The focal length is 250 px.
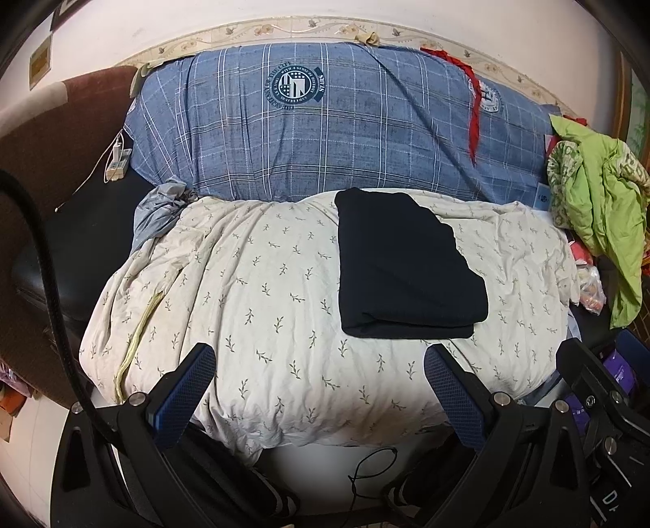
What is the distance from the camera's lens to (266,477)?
1.551 ft

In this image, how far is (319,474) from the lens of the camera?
50.7 cm

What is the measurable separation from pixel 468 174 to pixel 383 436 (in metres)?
0.705

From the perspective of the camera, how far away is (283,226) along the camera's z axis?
1.788 ft

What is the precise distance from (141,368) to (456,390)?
405 millimetres

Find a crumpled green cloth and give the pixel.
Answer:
(601, 207)

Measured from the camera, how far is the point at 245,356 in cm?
33.0

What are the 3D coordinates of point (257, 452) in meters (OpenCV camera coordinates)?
(-0.125, 0.364, 0.400)

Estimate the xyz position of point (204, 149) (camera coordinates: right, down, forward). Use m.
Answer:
(-0.317, -0.340, 0.580)

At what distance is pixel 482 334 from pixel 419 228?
0.735 ft

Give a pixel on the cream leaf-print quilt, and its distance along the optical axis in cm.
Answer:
(260, 301), 39.1 cm

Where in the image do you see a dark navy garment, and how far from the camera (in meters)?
[401, 264], 0.373 meters

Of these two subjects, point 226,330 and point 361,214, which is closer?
point 226,330

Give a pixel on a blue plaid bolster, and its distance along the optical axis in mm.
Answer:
(333,130), 584 mm

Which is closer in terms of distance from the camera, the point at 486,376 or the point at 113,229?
the point at 486,376

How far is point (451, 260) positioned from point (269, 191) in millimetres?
492

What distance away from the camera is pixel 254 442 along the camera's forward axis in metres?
0.375

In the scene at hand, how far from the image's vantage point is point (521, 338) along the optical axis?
336 millimetres

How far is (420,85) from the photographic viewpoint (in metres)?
0.520

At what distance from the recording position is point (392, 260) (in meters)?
0.378

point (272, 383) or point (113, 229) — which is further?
point (113, 229)
